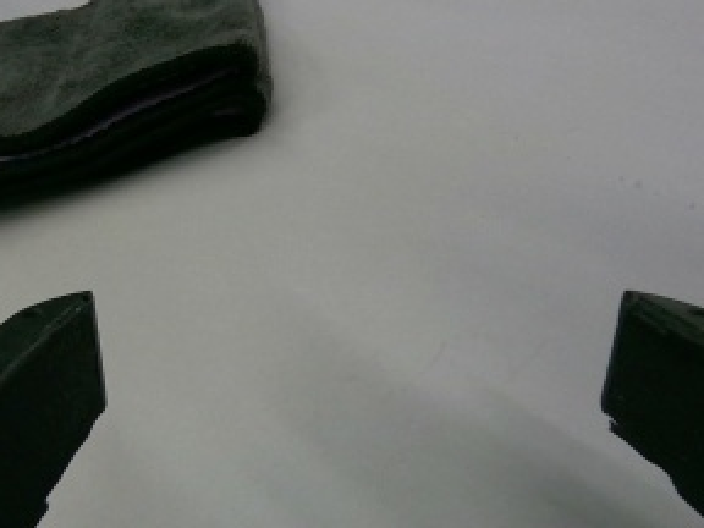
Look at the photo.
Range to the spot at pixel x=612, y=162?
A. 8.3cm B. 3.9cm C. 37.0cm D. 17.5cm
D
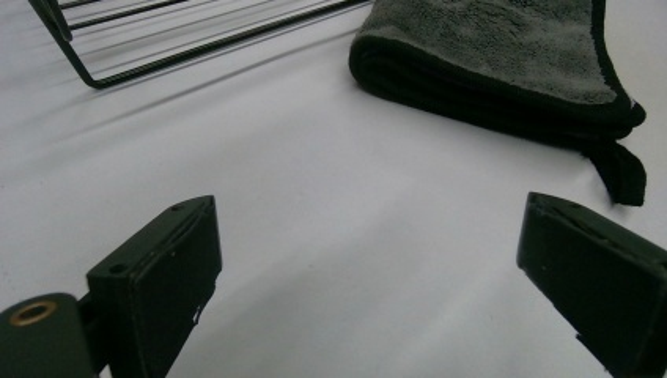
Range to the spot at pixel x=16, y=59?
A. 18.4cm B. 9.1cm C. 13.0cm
A
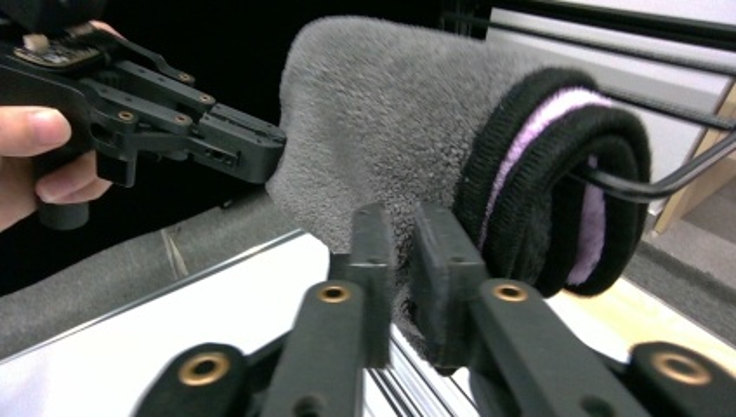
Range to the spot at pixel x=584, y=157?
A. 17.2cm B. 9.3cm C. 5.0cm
B
